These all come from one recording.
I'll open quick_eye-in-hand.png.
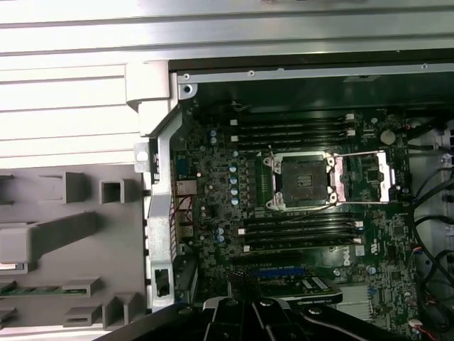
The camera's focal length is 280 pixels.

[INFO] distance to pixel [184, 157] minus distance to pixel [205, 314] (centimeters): 25
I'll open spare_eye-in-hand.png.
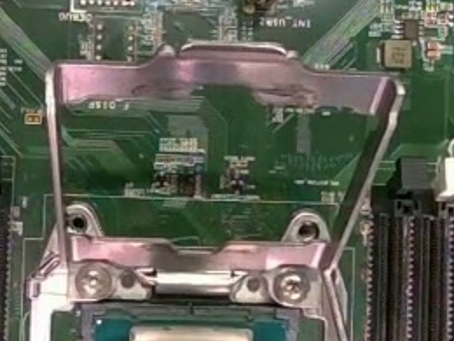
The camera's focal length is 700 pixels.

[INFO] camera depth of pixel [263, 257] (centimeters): 17
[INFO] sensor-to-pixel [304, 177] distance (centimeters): 17
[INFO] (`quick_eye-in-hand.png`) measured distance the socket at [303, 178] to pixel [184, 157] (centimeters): 15
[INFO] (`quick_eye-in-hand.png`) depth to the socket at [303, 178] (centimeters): 36
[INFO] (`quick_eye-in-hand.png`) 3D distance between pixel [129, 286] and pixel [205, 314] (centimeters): 31
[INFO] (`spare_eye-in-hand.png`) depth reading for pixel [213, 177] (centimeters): 17
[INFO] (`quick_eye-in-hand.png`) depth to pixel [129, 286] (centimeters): 37
